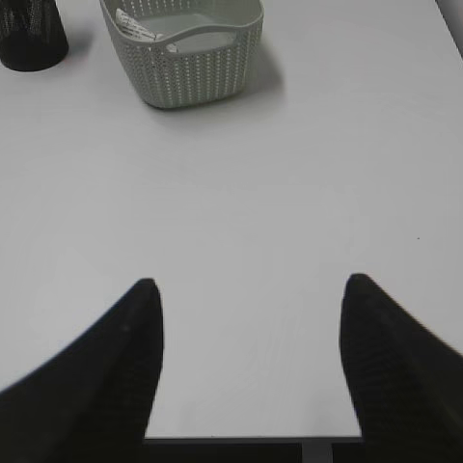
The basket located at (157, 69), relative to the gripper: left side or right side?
Left.
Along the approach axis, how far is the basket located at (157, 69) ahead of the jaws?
About 0.36 m.
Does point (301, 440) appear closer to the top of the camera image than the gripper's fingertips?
No.
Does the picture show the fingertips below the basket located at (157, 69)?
Yes.
